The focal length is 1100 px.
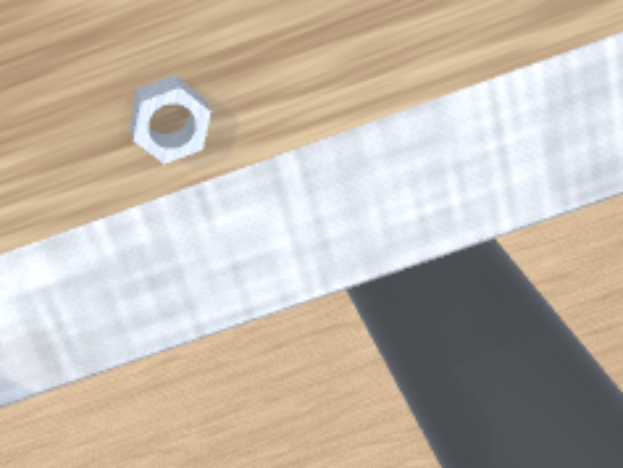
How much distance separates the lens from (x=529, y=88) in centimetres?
21.8

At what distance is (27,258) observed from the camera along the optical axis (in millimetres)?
208

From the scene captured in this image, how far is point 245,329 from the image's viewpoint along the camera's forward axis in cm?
104.5

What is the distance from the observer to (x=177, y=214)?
0.212 meters
